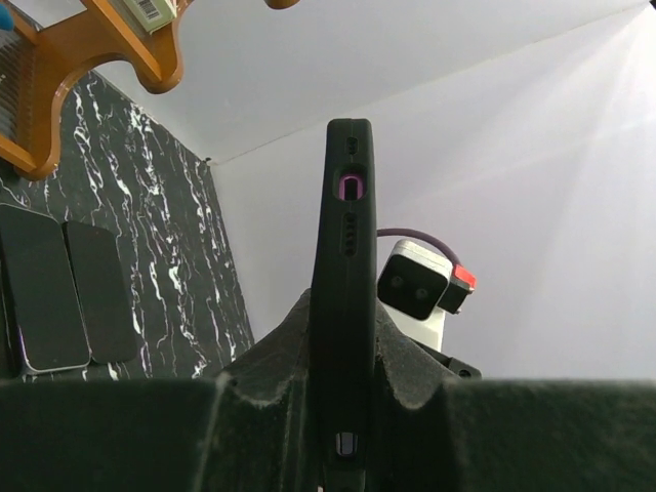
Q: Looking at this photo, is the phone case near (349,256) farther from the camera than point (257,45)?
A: No
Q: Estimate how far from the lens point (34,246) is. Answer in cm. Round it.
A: The depth is 40cm.
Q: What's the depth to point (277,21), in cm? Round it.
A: Its depth is about 67cm.
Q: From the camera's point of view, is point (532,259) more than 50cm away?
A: Yes
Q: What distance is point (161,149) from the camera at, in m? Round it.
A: Close to 0.74m.
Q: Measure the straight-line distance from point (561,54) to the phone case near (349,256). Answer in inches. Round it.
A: approx 38in
